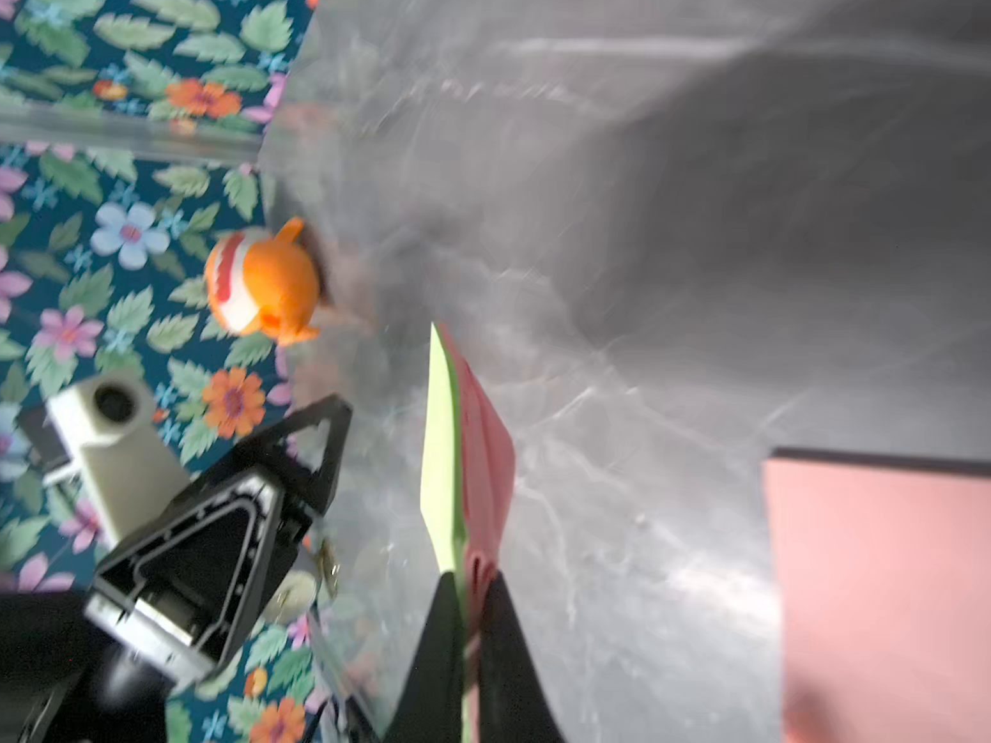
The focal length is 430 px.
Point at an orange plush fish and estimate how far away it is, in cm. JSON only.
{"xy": [263, 283], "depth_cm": 45.9}
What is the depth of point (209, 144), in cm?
67.1
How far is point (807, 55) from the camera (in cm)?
11.5
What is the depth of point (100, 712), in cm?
21.7
